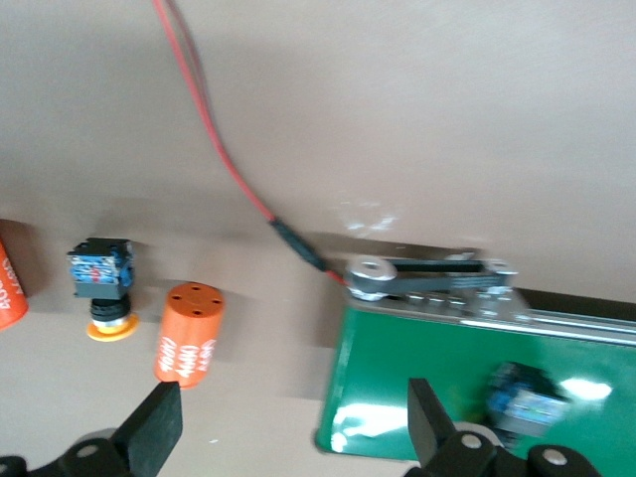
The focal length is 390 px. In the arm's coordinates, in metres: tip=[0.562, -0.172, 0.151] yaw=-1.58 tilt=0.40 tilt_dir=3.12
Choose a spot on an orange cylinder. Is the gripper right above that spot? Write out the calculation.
Orange cylinder: pixel (189, 333)
Spot straight below the gripper: (307, 228)
Error right in the picture ≈ -0.092 m
Error up in the picture ≈ -0.067 m
Picture right, in the arm's axes = (cos(yaw), sin(yaw)) = (cos(-1.58), sin(-1.58)) = (-0.009, -1.000)
Picture up, in the arm's axes = (-sin(yaw), cos(yaw)) = (1.000, -0.009)
Move = error right × picture right + error up × picture up = -0.092 × (-0.009, -1.000) + (-0.067) × (1.000, -0.009) = (-0.066, 0.093) m
New position = tip + move = (0.562, -0.172) + (-0.066, 0.093) = (0.496, -0.079) m
Distance to move = √((-0.066)² + 0.093²) = 0.114 m
Lined up (within 0.02 m)? 0.114 ≥ 0.02, so no
